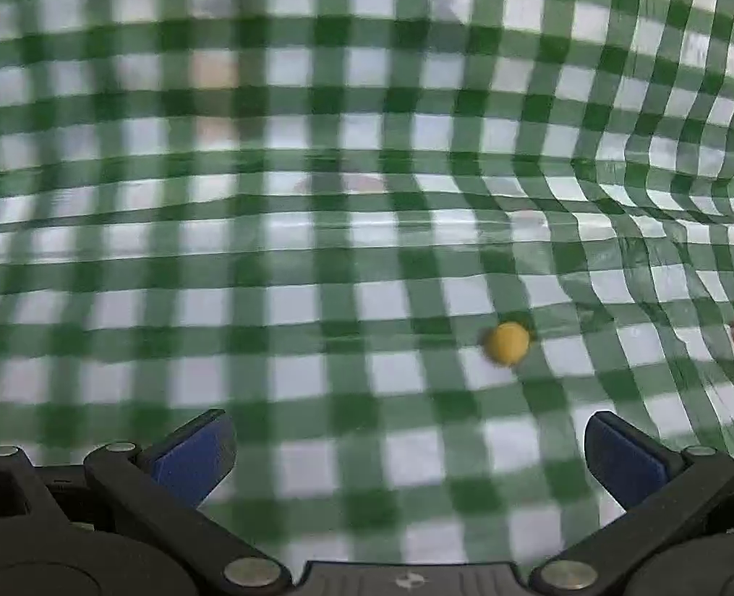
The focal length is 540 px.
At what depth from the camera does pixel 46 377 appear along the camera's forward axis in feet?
0.968

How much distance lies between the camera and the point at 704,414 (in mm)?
322

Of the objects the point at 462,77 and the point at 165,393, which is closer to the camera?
the point at 165,393

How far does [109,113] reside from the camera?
0.385 meters

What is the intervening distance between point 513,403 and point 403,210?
0.166 metres

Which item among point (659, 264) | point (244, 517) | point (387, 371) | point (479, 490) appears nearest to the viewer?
point (244, 517)

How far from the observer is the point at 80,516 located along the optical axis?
8.5 centimetres

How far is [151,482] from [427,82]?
0.393 m

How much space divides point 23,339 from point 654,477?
0.359m

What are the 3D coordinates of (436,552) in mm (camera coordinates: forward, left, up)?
(262, -35, -136)

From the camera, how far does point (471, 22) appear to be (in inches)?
14.80

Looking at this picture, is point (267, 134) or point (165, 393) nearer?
point (165, 393)

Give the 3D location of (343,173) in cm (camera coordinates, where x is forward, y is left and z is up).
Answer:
(42.9, 2.0, 10.1)

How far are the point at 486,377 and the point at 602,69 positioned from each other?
28.9cm

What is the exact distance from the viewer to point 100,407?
29.0 cm

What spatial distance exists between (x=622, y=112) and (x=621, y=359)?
239 mm

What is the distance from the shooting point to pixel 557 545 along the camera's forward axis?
0.268 m

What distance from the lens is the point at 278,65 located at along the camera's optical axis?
0.383m

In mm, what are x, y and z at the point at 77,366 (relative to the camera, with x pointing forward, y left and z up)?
(304, 185, -44)

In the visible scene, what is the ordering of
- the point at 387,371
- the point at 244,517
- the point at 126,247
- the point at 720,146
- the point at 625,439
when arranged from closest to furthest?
the point at 625,439, the point at 244,517, the point at 387,371, the point at 126,247, the point at 720,146

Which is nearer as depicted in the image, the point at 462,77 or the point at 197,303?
the point at 197,303

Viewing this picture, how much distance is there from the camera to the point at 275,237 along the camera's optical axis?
1.245 ft

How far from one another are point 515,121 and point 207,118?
0.260 meters
